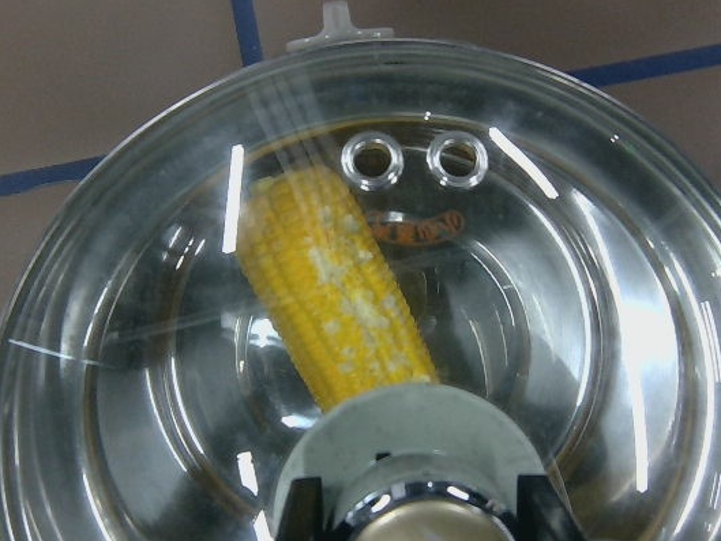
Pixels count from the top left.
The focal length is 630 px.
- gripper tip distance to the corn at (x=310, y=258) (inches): 4.0
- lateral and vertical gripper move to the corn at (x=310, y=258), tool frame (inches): 1.4 left, 2.4 up
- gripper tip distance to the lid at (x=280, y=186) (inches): 4.8
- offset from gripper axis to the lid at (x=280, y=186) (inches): 1.8 left, 3.4 up
